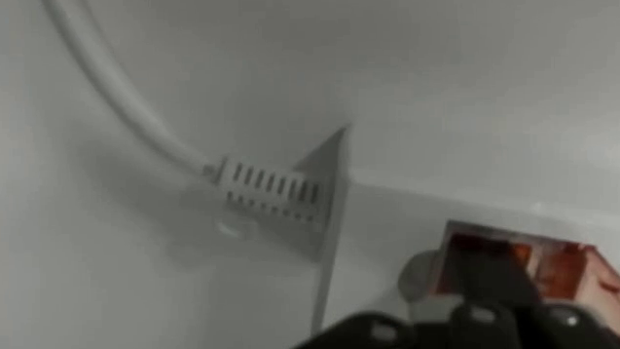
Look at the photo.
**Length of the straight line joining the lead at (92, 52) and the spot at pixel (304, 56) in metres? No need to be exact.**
Around 0.06 metres, point to point.

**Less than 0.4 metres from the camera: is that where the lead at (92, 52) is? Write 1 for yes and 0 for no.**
1

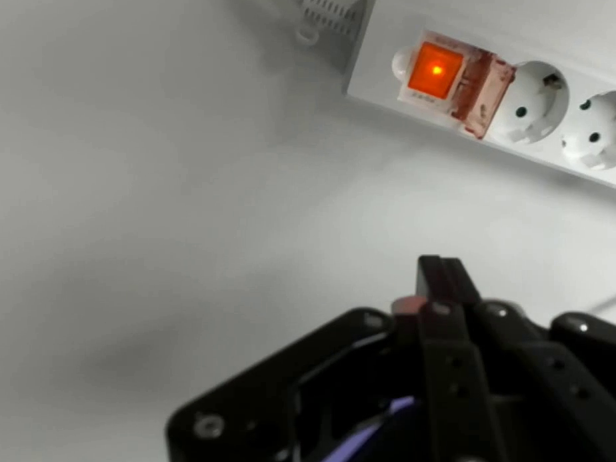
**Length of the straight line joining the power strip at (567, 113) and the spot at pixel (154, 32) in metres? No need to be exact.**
Around 0.21 metres, point to point.

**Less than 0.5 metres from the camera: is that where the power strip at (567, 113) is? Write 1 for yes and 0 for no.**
1

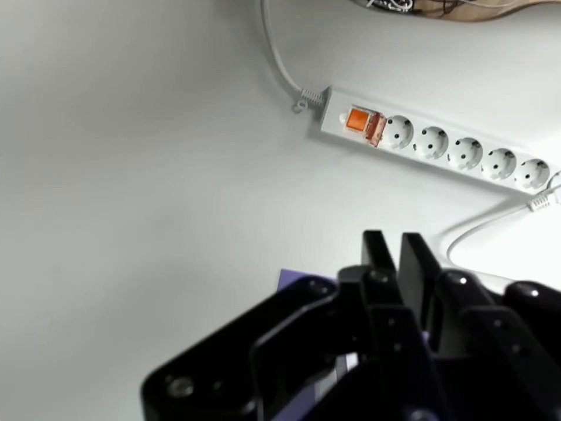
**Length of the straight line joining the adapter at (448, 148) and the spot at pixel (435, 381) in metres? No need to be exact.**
Around 0.44 metres, point to point.

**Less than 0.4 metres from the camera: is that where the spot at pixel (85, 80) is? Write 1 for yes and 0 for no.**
0

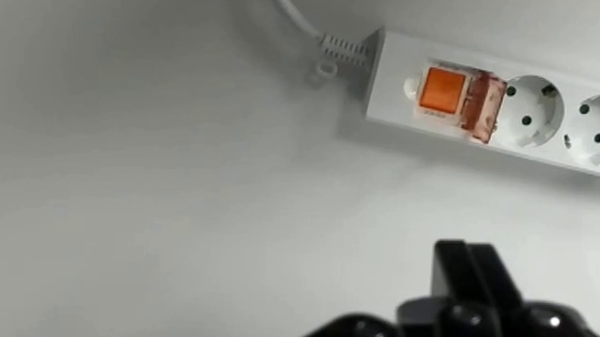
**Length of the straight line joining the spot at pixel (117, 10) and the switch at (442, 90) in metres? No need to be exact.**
Around 0.19 metres, point to point.

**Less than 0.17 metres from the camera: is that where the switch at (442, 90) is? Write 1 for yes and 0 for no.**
0

